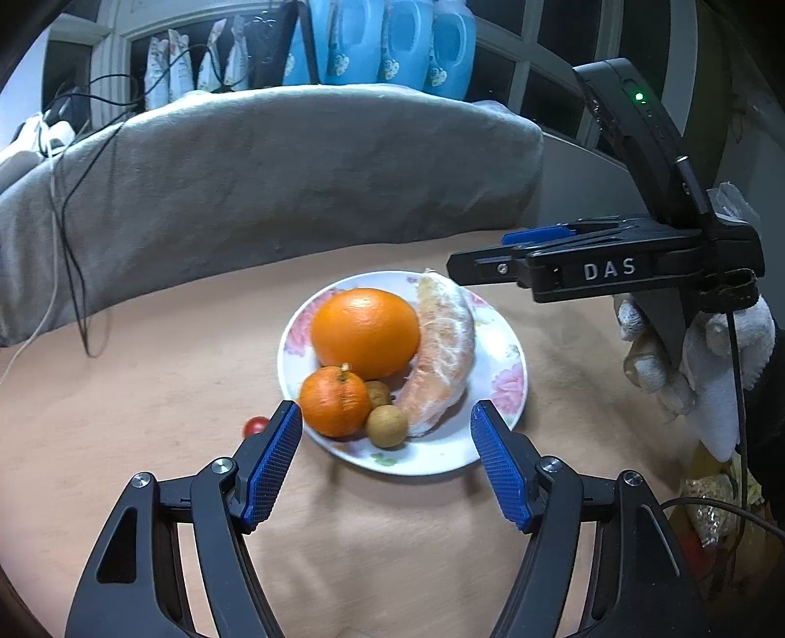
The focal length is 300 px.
> Would the small brown round fruit at (385, 426) make it through a 5.3cm-wide passage? Write 1 for yes and 0 for no.
1
> What distance separates the small brown round fruit at (385, 426) from the camera?
~15.9cm
> Quick one: depth of the grey blanket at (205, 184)?
~22.1cm
